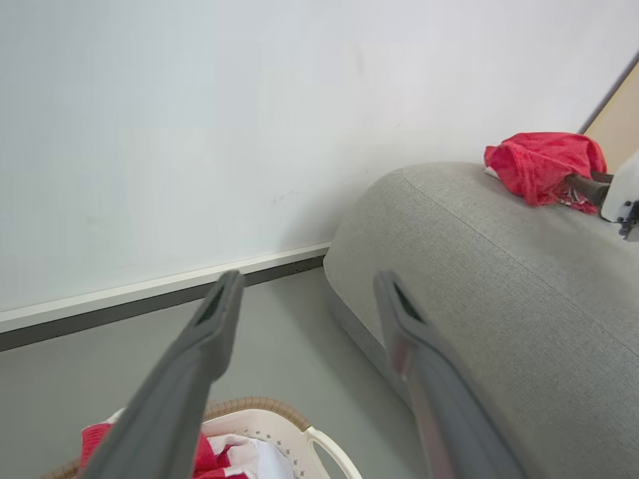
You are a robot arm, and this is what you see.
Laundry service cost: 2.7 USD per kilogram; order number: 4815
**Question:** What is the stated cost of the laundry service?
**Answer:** The stated cost of the laundry service is 2.7 USD per kilogram.

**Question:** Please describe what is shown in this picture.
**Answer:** The picture shows a grey upholstered piece of furniture with crumpled red fabric on top, a pale basket holding red and white cloth on a grey floor, a white wall behind, and dark gripper fingers in the foreground.

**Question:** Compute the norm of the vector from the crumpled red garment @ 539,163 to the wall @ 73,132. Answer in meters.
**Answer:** Roughly 0.56 m in a straight line.

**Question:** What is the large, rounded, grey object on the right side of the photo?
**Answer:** It appears to be a grey fabric-covered sofa.

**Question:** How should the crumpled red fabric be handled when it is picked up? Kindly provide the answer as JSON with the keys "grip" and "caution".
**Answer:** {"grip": "Pinch a loose fold gently and lift slowly.", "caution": "Avoid pulling sharply, as the fabric could snag or tear."}

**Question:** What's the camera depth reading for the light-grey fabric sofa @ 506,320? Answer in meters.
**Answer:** 0.38 m, roughly.

